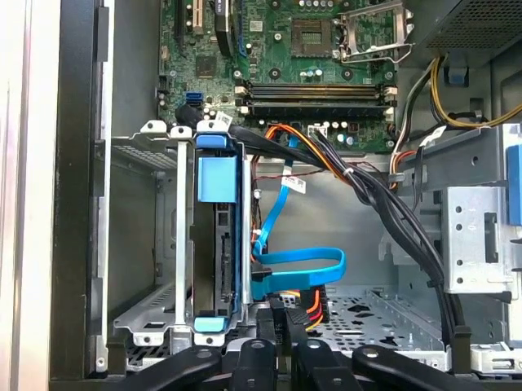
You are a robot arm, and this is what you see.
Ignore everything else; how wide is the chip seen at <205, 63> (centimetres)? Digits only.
2.1
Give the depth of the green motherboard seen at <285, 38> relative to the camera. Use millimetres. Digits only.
335
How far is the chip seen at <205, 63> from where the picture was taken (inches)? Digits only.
13.1
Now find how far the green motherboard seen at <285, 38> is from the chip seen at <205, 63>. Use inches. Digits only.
3.4
